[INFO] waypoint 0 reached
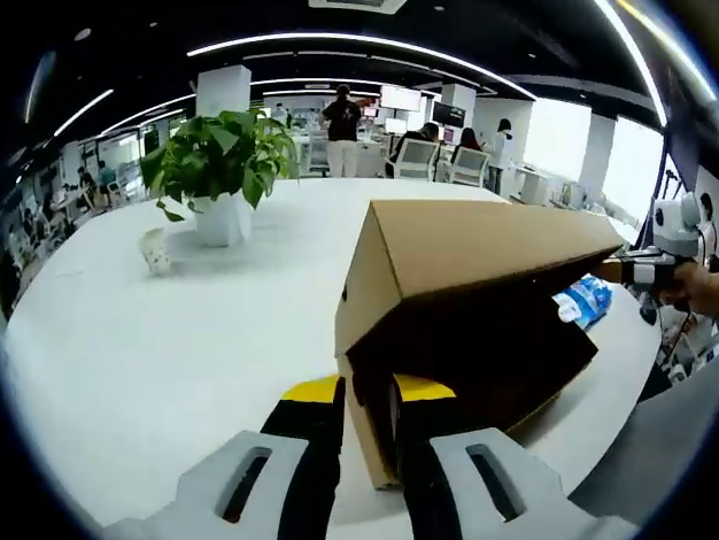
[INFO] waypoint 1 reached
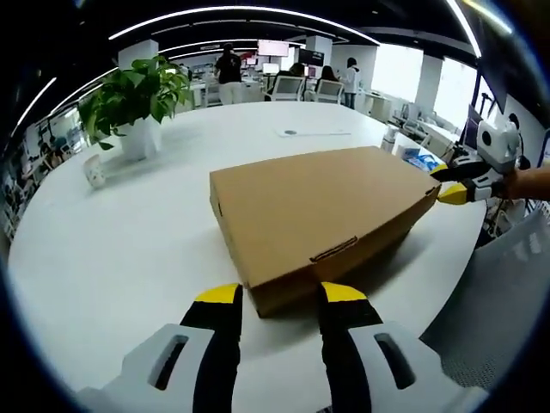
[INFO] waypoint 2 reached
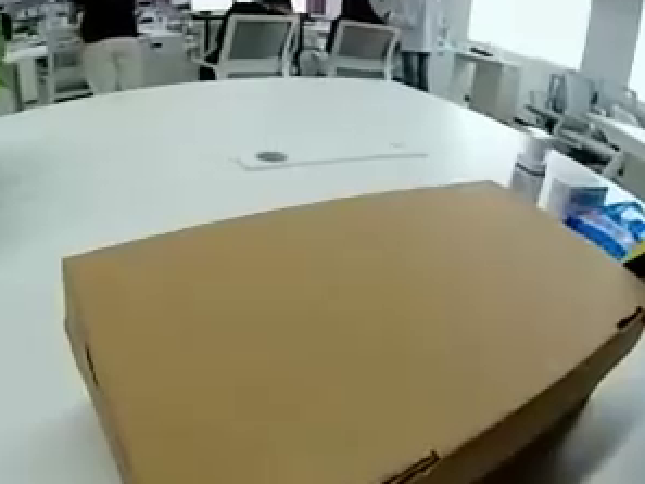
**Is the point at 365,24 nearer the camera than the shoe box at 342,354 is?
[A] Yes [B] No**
B

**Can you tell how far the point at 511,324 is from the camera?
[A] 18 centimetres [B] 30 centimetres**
A

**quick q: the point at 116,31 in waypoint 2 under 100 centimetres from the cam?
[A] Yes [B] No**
B

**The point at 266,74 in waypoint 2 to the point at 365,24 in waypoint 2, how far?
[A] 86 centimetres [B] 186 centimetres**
A

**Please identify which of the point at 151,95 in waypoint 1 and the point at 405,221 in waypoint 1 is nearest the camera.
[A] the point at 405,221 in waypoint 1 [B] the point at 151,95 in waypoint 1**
A

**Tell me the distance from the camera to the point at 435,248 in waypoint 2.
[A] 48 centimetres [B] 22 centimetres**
B

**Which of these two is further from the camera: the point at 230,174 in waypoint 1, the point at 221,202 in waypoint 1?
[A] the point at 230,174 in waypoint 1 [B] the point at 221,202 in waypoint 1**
A

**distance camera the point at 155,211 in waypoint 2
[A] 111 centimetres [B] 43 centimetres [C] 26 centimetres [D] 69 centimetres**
B

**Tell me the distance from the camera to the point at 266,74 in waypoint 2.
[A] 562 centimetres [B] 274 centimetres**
B

